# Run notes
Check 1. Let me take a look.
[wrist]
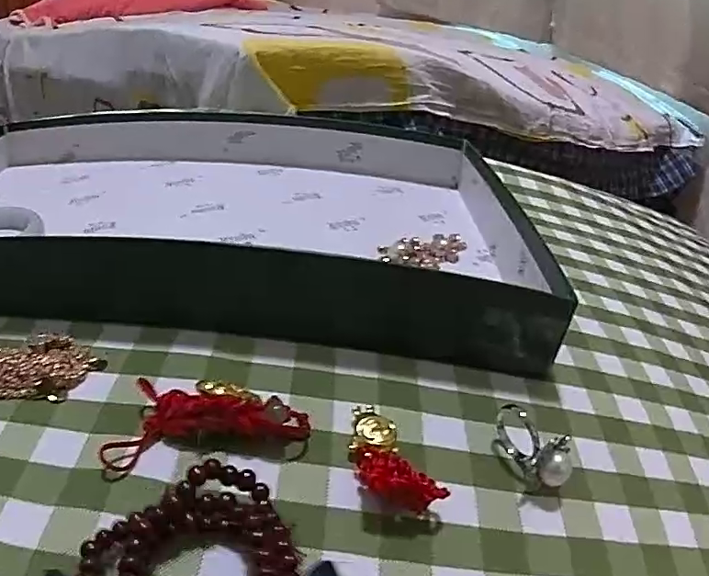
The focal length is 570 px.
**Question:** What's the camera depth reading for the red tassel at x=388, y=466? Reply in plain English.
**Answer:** The red tassel at x=388, y=466 appears at a camera distance of 13.8cm.

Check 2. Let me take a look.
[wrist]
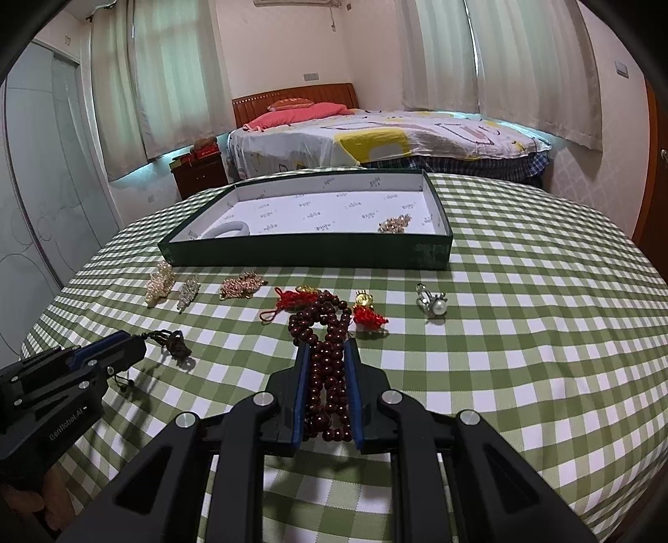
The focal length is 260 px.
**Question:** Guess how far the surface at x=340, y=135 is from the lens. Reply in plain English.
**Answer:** Measured from the camera, the surface at x=340, y=135 is 54.6cm away.

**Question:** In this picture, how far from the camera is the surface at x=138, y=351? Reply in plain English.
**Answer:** The range from the camera to the surface at x=138, y=351 is 13.9cm.

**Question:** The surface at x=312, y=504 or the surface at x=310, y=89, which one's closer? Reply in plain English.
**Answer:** Out of the surface at x=310, y=89 and the surface at x=312, y=504, closest to the camera is the surface at x=312, y=504.

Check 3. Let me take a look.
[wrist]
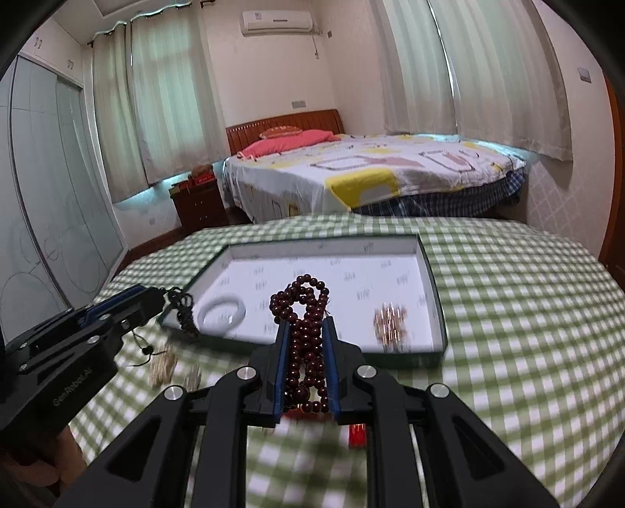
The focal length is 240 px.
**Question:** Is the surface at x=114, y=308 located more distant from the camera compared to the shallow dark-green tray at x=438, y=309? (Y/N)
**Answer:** N

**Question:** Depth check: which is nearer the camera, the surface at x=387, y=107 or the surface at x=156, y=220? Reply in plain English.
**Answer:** From the camera's viewpoint, the closer of the surface at x=387, y=107 and the surface at x=156, y=220 is the surface at x=387, y=107.

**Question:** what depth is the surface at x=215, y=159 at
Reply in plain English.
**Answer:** The photo places the surface at x=215, y=159 at a depth of 210.9cm.

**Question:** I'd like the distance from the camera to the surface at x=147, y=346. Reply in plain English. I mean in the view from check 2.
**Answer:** The z-distance from the camera to the surface at x=147, y=346 is 18.4cm.

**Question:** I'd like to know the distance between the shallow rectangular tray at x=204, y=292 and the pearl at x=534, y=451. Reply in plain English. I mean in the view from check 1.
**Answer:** The estimated distance from the pearl at x=534, y=451 to the shallow rectangular tray at x=204, y=292 is 11.9cm.

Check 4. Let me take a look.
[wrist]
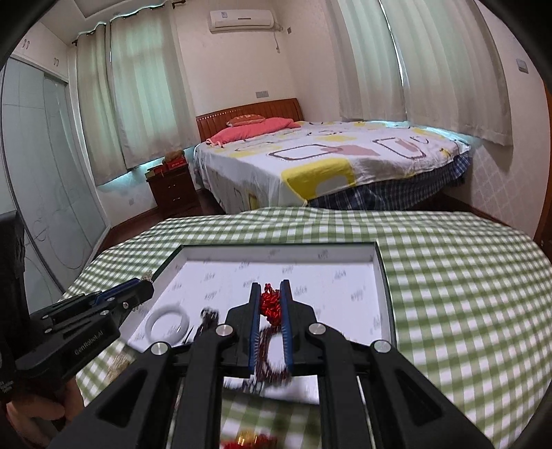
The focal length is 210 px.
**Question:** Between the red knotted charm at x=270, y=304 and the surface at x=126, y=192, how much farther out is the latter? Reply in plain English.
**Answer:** Compared with the red knotted charm at x=270, y=304, the surface at x=126, y=192 is farther from the lens by 190.8cm.

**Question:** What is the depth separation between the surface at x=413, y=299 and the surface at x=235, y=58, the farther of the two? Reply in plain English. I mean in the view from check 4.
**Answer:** The depth gap between the surface at x=413, y=299 and the farther surface at x=235, y=58 is 169.1cm.

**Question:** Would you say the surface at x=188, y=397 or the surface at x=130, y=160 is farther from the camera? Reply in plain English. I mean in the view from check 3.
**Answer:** Comparing the surface at x=188, y=397 with the surface at x=130, y=160, the object at greater depth is the surface at x=130, y=160.

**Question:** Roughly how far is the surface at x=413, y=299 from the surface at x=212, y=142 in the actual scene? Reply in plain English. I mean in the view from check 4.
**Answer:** The surface at x=413, y=299 and the surface at x=212, y=142 sit about 213.5cm from each other.

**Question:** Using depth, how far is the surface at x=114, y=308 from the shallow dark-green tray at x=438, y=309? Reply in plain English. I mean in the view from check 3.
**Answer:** A string stretched from the surface at x=114, y=308 to the shallow dark-green tray at x=438, y=309 would measure 25.8cm.

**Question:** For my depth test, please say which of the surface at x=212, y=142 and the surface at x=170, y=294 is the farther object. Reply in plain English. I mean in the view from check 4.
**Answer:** Comparing how far the surface at x=212, y=142 and the surface at x=170, y=294 are from the camera, the farther is the surface at x=212, y=142.

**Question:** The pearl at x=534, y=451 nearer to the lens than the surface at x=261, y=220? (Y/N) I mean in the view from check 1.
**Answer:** Y

